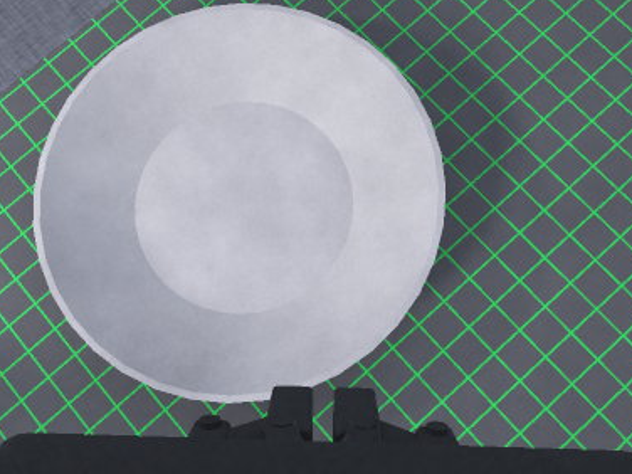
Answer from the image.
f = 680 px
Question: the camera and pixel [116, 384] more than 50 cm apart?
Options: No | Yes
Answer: No

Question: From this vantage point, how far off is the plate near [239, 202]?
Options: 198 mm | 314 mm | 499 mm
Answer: 314 mm

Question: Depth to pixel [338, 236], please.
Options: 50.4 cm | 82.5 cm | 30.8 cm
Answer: 30.8 cm

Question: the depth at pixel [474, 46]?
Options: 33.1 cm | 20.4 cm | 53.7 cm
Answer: 33.1 cm

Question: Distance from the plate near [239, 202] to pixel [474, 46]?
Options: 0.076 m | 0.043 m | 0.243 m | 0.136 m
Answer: 0.136 m

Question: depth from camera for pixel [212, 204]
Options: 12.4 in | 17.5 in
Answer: 12.4 in

